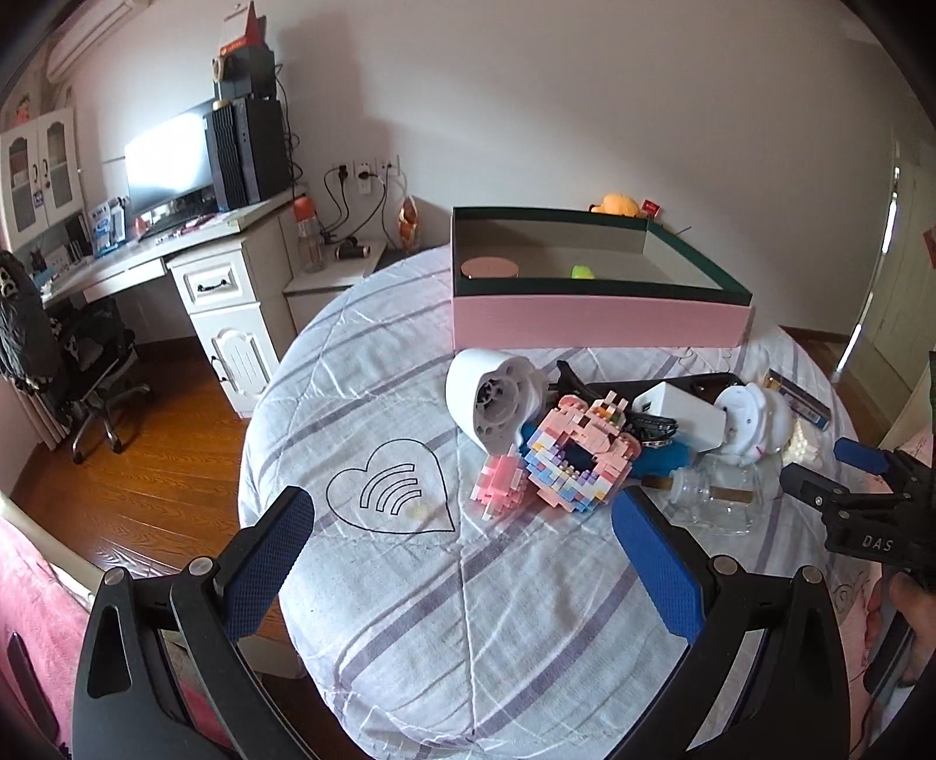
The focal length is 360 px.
Q1. Which has the larger depth value, the box at (654, 291) or the black computer tower at (245, 133)?
A1. black computer tower

Q2. how wide would u say the pink brick-built model at (498, 489) is
In inches, please.
A2. 1.1

Q3. Please estimate how far the black computer tower at (245, 133) lies from the pink brick-built model at (498, 489). In inches, please.
A3. 46.8

